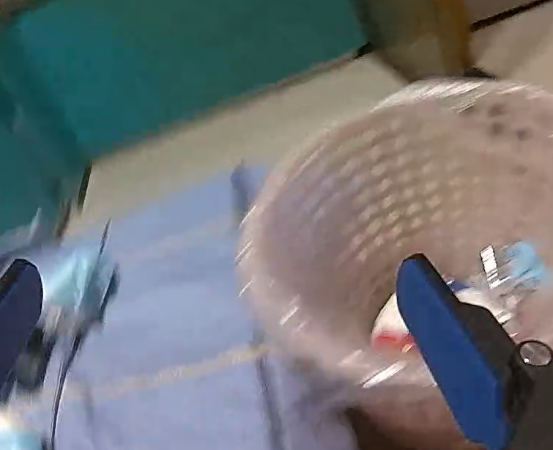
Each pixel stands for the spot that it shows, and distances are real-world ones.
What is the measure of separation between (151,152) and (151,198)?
353mm

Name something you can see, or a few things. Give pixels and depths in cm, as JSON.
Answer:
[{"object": "white lattice basket", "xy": [450, 174], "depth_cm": 39.7}]

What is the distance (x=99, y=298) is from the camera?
1.218ft

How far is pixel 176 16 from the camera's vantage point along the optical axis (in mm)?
1487

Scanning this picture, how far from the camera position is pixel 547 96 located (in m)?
0.30

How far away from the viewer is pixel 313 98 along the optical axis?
5.219 ft

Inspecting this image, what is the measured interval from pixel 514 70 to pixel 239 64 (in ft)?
3.31

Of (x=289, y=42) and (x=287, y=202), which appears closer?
(x=287, y=202)

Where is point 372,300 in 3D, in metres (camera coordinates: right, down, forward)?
(0.088, 0.071, 0.408)

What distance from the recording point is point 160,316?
34.6cm

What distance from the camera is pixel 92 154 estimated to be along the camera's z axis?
5.803ft

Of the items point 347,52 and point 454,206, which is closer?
point 454,206

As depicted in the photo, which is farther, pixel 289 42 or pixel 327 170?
pixel 289 42

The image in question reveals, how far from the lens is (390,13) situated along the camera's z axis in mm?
1285

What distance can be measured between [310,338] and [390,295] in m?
0.22

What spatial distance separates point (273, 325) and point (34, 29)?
1.68m

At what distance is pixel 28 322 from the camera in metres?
0.10

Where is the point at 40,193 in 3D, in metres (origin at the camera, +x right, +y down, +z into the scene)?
(-0.775, -0.080, 1.347)
